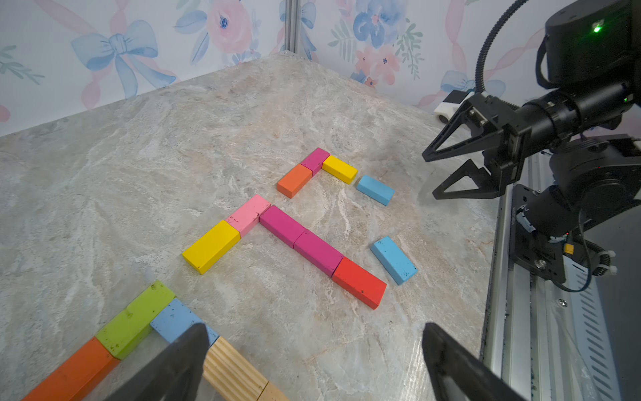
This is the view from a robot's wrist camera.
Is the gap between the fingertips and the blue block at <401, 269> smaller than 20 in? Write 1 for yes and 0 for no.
1
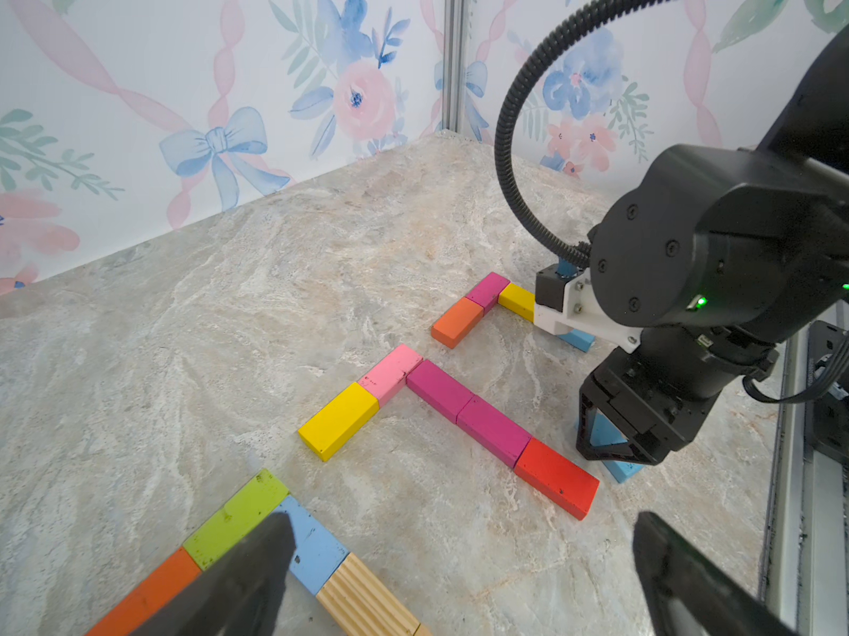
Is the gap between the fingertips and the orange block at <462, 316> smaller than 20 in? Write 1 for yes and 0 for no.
1
